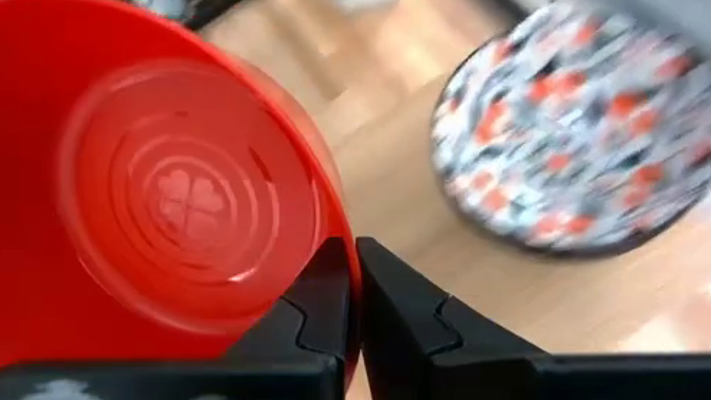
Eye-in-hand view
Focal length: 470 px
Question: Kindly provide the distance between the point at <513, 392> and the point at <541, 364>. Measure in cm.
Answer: approximately 0.5 centimetres

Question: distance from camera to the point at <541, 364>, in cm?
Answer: approximately 4.0 centimetres

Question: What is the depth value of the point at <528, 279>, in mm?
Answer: approximately 281 millimetres

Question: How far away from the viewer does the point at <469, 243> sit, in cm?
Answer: approximately 29.2 centimetres

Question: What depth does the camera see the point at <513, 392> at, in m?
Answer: approximately 0.044 metres

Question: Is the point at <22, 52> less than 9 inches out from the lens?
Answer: yes

